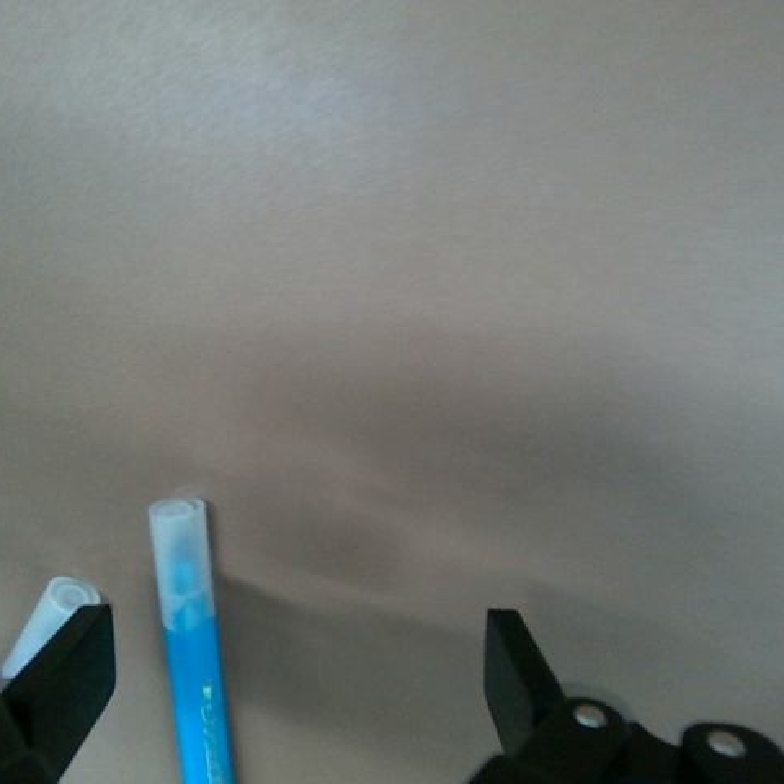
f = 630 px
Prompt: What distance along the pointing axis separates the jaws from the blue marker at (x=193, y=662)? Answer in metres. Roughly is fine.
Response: ~0.02 metres

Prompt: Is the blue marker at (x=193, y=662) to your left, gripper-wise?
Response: Yes

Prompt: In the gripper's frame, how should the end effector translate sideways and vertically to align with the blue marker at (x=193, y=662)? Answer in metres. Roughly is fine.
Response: Left 0.04 metres and down 0.02 metres

